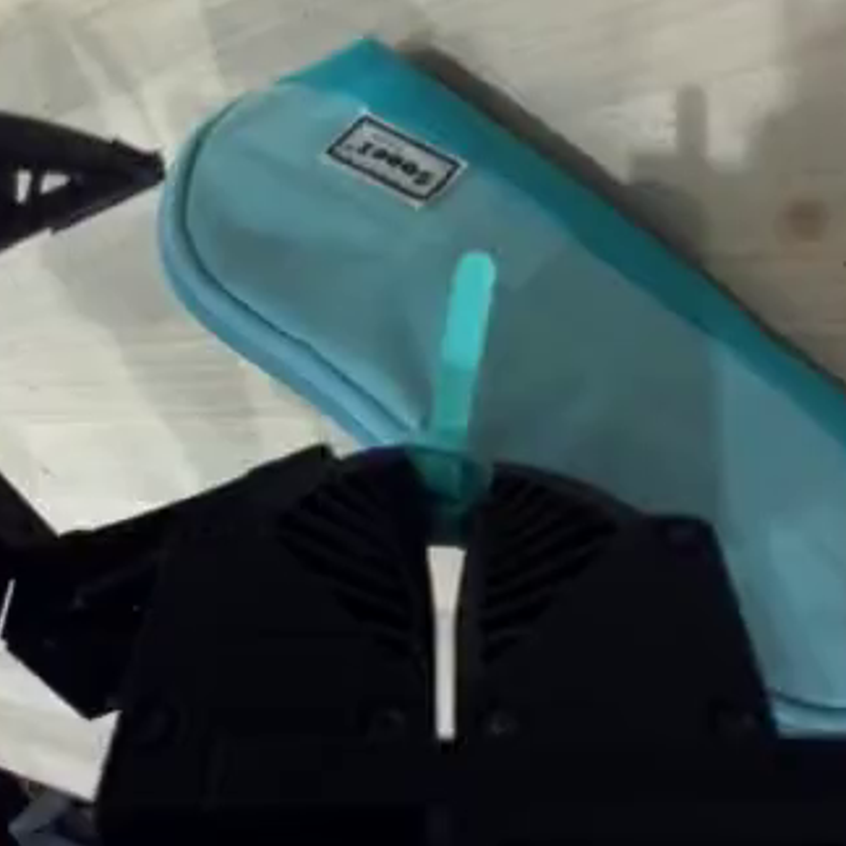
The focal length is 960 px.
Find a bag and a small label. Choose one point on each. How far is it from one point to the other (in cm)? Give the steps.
Bag: at (348, 181), depth ≈ 25.5 cm
Small label: at (406, 165), depth ≈ 25.6 cm
Gap in the image plane ≈ 1.6 cm
Depth gap = 25.6 - 25.5 = 0.1 cm
Straight-line distance = sqrt(gap in the image plane^2 + depth gap^2) = sqrt(1.6^2 + 0.1^2) = 1.6 cm
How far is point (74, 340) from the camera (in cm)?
45.0
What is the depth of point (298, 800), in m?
0.10
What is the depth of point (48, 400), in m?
0.49
